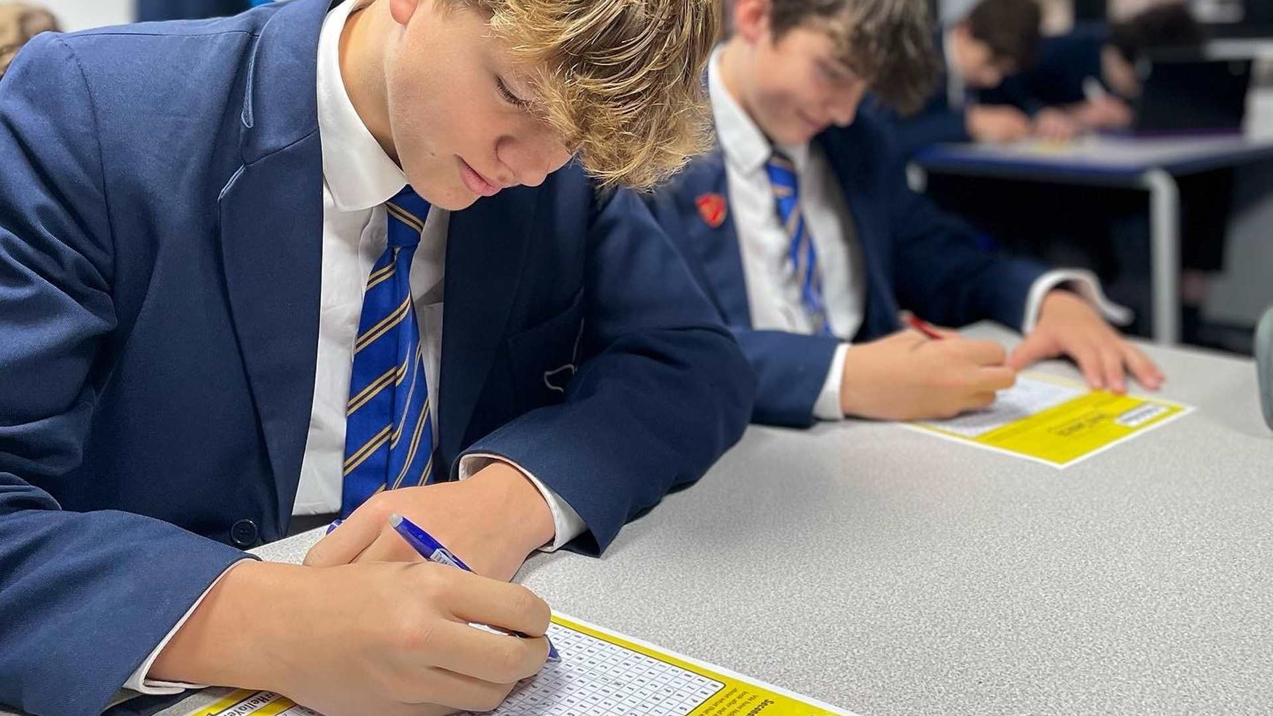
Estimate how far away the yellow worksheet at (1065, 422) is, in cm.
129.6
